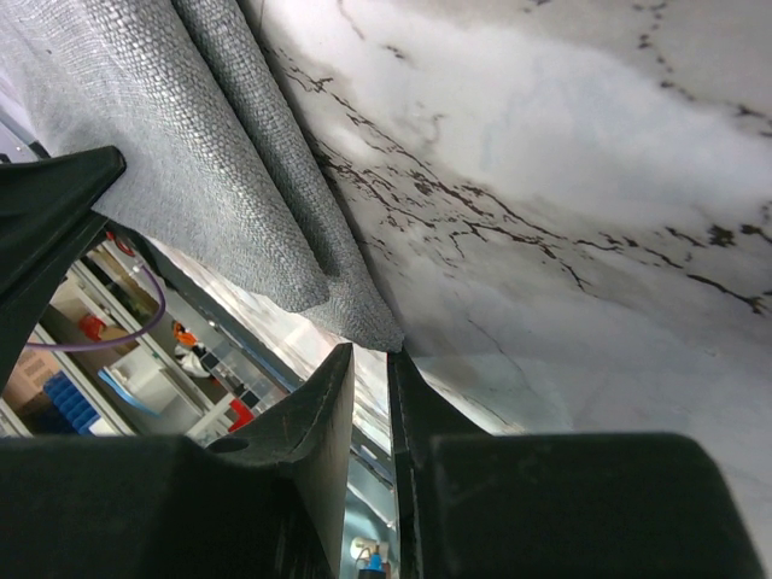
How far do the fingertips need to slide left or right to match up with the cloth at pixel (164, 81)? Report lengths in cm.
3.5 cm to the left
